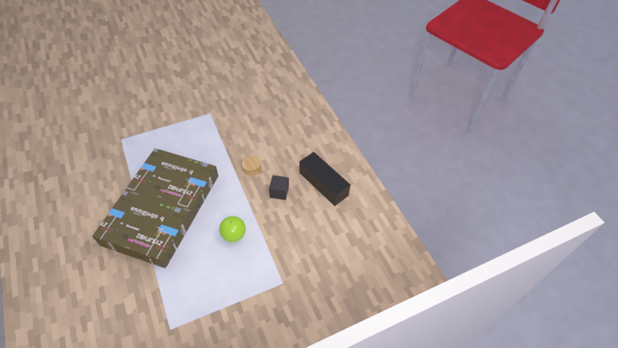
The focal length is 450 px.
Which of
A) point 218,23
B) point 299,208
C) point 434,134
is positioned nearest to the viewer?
point 299,208

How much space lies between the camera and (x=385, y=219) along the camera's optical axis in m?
1.223

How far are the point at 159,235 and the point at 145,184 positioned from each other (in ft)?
0.552

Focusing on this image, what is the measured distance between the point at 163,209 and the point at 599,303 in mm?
1766

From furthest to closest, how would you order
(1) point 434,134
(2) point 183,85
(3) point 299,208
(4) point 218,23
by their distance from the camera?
1. (1) point 434,134
2. (4) point 218,23
3. (2) point 183,85
4. (3) point 299,208

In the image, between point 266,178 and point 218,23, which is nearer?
point 266,178

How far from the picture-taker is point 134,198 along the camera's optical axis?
1188 mm

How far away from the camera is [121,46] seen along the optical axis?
64.31 inches

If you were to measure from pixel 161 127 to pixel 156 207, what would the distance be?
33.7 centimetres

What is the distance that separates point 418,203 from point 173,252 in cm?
129.5

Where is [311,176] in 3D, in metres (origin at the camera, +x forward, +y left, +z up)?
(1.257, -0.007, -0.007)

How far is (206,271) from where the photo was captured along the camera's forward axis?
3.687ft

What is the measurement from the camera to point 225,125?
4.645ft

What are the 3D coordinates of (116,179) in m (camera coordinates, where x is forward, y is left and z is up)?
(1.285, 0.556, -0.015)

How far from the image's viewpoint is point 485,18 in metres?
2.206

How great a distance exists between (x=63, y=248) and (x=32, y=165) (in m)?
0.321

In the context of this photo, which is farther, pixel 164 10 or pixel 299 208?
pixel 164 10

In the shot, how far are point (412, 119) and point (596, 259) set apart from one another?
107.2 centimetres

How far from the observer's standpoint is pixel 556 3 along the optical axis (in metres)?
2.056

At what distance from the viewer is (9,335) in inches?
40.20

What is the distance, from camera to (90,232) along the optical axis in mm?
1182

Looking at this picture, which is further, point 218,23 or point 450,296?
point 218,23

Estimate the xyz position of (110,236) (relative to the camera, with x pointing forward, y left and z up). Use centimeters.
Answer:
(112.0, 49.9, -15.7)
